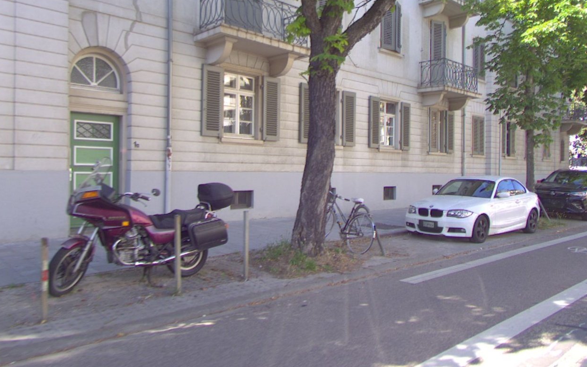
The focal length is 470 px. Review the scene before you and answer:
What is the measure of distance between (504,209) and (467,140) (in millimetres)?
10105

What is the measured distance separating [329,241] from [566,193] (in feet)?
33.5

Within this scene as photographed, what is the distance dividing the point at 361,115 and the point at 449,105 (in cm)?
581

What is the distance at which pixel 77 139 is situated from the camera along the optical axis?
31.0 feet

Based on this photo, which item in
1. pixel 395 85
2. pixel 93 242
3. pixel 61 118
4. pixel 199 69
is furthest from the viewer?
pixel 395 85

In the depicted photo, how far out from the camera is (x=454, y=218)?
33.0 ft

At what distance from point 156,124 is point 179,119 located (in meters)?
0.58

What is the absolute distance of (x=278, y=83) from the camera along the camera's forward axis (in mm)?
12625

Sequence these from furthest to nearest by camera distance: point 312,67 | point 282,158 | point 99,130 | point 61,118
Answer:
point 282,158
point 99,130
point 61,118
point 312,67

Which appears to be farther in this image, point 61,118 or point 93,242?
point 61,118

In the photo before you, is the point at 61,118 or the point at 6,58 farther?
the point at 61,118

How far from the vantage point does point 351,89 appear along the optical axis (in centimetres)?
1502

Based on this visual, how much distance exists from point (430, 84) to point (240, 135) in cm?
865

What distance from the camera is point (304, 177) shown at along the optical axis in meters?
7.61

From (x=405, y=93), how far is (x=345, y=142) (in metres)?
3.94

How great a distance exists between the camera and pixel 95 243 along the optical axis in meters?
5.47

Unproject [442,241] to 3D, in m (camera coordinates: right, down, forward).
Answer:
(3.12, 1.17, 10.10)

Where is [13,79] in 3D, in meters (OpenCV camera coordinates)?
(-4.96, -1.77, 8.03)

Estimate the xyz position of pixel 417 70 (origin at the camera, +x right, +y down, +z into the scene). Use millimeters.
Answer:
(4625, -4060, 17724)

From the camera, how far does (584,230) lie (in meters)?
12.5

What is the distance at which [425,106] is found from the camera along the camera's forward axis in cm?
1817

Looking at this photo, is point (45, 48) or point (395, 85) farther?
point (395, 85)

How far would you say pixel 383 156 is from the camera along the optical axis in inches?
641
